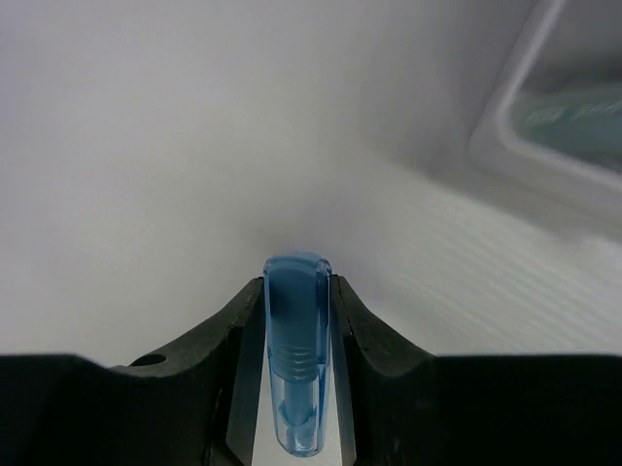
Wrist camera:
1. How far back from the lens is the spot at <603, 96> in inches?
5.5
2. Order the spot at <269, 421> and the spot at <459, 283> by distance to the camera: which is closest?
spot at <459, 283>
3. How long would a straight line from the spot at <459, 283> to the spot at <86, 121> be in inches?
8.6
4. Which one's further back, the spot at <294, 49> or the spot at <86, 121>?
spot at <86, 121>
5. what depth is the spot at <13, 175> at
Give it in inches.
9.2
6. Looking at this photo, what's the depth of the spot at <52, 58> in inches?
8.6
